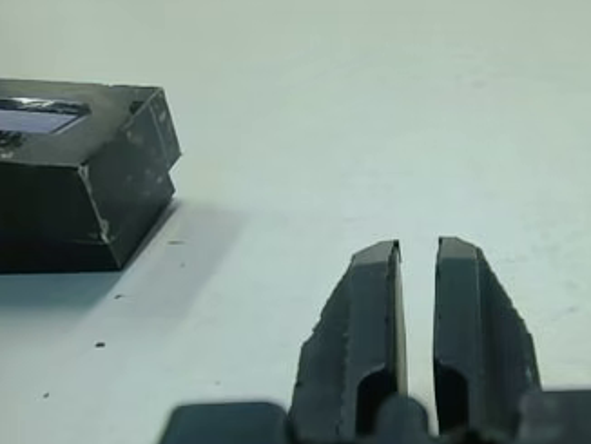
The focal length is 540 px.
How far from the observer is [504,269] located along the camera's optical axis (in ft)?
0.51

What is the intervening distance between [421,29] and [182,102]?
7.28 inches

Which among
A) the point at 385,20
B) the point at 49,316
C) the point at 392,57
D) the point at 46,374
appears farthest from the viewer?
the point at 385,20

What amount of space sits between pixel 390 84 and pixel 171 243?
6.54 inches

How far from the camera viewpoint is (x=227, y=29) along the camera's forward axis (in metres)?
0.44

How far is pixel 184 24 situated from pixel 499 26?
0.814ft

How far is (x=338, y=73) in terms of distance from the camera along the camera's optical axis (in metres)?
0.33

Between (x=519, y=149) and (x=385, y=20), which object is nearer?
(x=519, y=149)

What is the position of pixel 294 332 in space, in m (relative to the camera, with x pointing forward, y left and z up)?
(0.147, 0.000, -0.030)

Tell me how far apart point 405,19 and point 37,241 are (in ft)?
1.10

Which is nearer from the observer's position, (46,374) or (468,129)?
(46,374)

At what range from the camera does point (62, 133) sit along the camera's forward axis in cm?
18.2

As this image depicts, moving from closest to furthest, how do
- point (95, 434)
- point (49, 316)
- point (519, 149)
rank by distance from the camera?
point (95, 434) → point (49, 316) → point (519, 149)

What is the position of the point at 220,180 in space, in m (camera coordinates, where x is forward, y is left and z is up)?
(0.231, 0.029, 0.016)

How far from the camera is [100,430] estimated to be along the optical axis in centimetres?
13.0

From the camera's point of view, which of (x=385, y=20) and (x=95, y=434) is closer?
(x=95, y=434)

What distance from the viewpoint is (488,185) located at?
19.8 centimetres

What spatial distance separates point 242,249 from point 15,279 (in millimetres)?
68

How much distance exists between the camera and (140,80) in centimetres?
35.7

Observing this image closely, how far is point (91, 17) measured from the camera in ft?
1.72

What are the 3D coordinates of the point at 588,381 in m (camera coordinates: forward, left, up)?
(0.114, -0.068, -0.037)

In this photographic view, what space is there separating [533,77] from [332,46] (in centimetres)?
14.5

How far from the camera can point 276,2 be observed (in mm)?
511
